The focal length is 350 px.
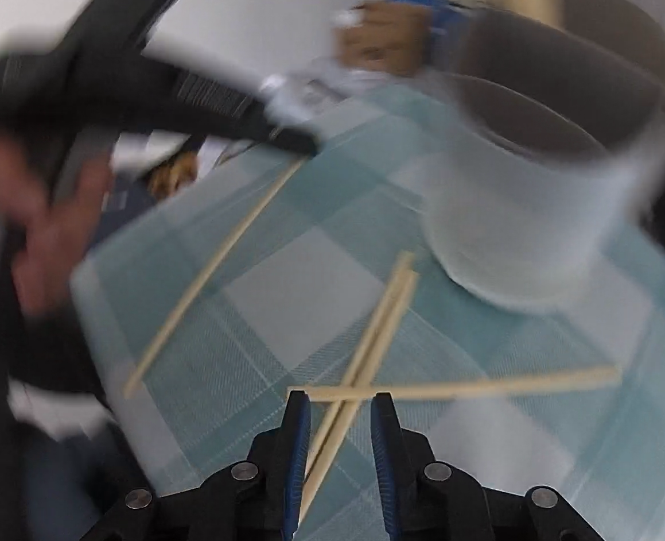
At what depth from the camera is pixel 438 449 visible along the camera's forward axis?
15.6 centimetres

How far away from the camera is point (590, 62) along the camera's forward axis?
0.118 m

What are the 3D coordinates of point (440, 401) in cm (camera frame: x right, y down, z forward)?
(5.7, 6.8, 17.1)

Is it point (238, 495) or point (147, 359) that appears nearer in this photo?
point (238, 495)

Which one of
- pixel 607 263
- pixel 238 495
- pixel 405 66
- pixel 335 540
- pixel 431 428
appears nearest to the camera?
pixel 238 495

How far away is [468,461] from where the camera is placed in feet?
0.492

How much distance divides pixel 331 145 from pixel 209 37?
2.698 ft

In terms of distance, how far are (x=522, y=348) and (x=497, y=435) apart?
0.179ft

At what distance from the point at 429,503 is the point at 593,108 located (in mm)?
188

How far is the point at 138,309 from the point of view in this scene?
0.218 meters

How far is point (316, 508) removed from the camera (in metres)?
0.144

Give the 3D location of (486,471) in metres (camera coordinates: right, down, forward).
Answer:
(0.078, 0.099, 0.146)

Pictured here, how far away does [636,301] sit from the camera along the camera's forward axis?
194 millimetres

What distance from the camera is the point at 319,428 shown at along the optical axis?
166 millimetres

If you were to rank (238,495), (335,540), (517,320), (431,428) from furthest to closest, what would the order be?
(517,320)
(431,428)
(335,540)
(238,495)

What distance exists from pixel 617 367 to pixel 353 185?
0.760ft

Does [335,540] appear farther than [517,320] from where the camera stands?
No

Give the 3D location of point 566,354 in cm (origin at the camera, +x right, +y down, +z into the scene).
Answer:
(14.3, 4.7, 17.8)

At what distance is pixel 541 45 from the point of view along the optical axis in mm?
134

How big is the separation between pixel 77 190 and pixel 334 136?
23.8 cm

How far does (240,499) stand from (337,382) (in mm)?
121

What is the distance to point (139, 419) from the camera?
0.174 meters

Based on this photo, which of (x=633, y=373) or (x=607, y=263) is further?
(x=607, y=263)
